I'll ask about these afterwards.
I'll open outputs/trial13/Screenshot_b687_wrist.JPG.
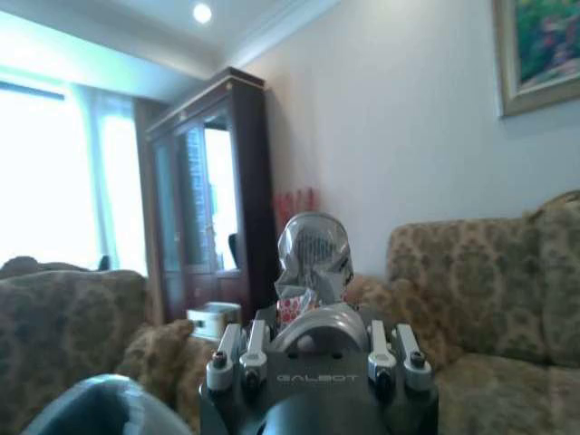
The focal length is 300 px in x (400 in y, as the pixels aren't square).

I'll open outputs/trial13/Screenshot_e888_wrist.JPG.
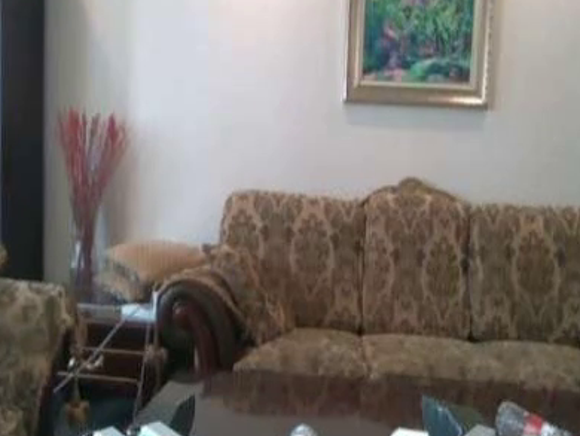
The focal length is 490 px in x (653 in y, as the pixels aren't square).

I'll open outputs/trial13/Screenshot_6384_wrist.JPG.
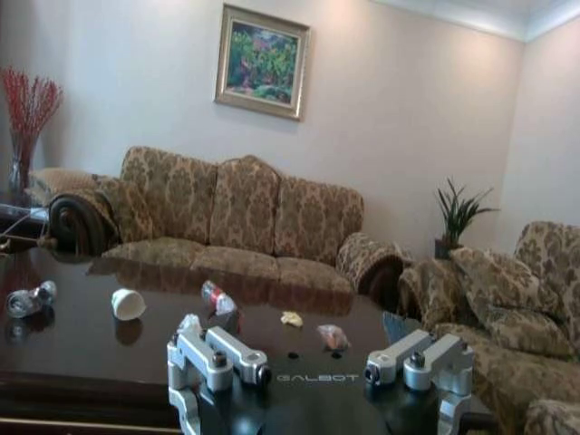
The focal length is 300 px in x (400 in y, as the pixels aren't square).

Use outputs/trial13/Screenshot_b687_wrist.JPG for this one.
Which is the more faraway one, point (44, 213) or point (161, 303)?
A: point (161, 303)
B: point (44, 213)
A
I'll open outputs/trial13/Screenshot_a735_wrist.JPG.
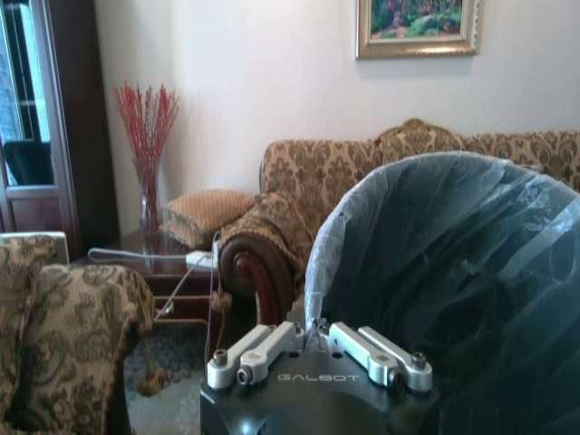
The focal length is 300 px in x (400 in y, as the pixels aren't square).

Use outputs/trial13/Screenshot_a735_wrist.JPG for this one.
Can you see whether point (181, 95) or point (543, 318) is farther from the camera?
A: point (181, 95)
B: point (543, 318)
A
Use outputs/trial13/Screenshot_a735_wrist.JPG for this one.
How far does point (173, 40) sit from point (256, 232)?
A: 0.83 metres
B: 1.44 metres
B
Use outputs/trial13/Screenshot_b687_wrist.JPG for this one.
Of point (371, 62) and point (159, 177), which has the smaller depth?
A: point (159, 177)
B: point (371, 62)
B
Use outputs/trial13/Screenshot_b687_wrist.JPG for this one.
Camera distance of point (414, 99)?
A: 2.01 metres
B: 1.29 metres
A
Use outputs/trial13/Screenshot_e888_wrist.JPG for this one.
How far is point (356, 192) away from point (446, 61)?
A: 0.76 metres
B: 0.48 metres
A
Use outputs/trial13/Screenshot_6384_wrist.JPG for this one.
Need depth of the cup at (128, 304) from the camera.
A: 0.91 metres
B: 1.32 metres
A
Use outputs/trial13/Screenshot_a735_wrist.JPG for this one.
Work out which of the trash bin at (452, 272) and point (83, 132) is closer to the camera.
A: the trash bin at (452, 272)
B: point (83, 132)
A
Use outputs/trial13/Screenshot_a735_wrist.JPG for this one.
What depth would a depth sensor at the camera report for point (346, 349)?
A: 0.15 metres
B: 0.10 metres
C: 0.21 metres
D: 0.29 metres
A
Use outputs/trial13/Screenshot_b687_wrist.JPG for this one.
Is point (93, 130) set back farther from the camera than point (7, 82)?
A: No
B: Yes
B
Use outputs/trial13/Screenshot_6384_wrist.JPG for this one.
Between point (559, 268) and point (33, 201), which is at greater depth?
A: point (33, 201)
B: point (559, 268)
A
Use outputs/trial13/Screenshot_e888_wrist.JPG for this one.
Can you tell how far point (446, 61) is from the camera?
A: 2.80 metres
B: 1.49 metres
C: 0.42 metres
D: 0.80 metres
A
